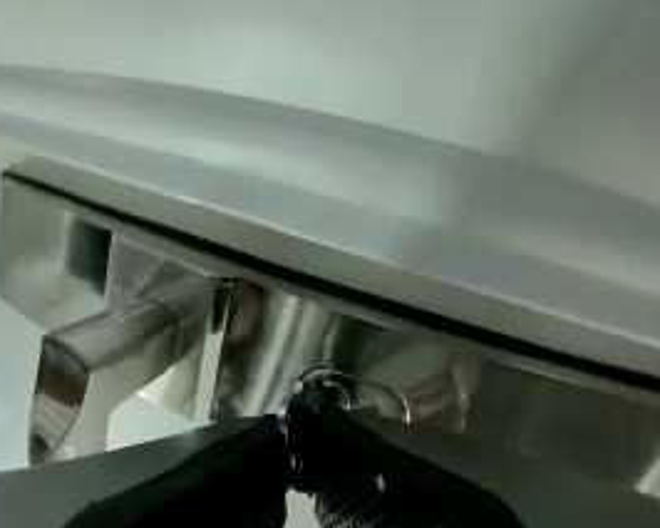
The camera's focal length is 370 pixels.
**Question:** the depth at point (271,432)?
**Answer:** 0.101 m

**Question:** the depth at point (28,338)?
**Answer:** 0.175 m

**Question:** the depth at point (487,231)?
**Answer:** 0.086 m

